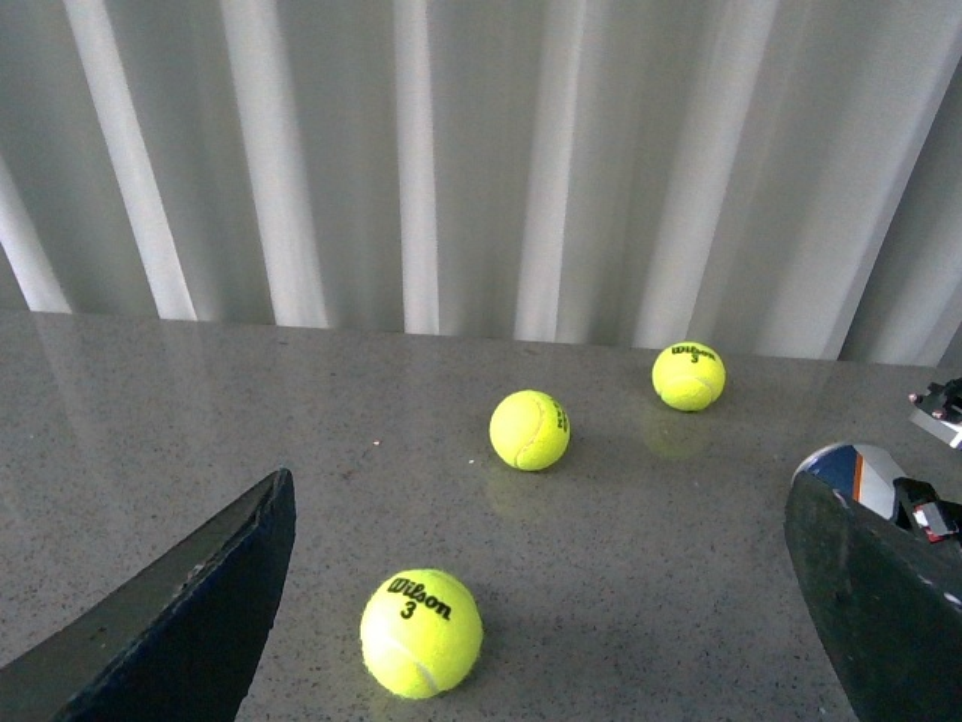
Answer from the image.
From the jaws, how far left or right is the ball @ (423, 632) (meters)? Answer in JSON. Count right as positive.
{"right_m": -0.039}
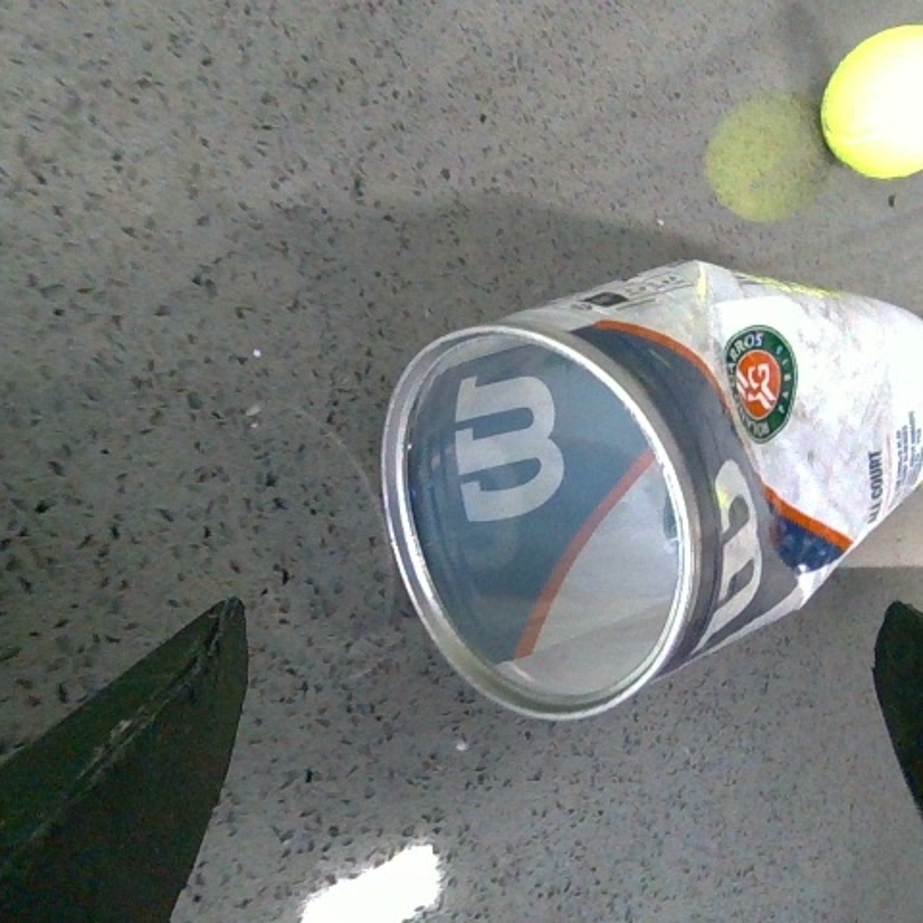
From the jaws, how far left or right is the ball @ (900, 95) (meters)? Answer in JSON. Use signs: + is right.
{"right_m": 0.183}
